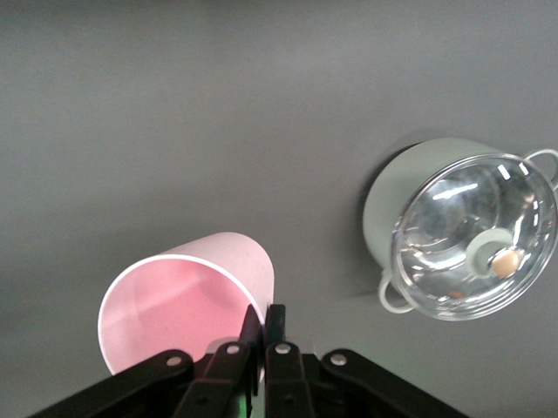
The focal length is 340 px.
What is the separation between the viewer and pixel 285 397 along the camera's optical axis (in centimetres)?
8.8

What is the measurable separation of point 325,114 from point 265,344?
1.436ft

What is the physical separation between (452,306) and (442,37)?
39.5cm

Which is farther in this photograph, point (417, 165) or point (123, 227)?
point (123, 227)

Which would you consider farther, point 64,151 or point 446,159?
point 64,151

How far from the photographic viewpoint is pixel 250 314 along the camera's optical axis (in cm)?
15.0

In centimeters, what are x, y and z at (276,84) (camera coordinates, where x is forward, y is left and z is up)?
(49.0, 0.7, 18.3)

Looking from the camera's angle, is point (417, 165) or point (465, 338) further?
point (465, 338)

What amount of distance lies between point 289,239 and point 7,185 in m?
0.435

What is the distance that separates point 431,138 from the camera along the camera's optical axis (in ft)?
1.783

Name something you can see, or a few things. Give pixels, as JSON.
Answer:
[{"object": "glass lid", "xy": [476, 236]}]

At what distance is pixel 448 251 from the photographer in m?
0.545

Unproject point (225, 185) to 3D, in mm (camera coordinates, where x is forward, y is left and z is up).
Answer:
(532, 88, 39)

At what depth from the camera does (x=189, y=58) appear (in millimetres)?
466

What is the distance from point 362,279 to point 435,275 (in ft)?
0.427

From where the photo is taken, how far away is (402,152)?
54.6 cm

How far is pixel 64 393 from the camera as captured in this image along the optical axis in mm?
627

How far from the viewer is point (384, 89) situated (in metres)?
0.509
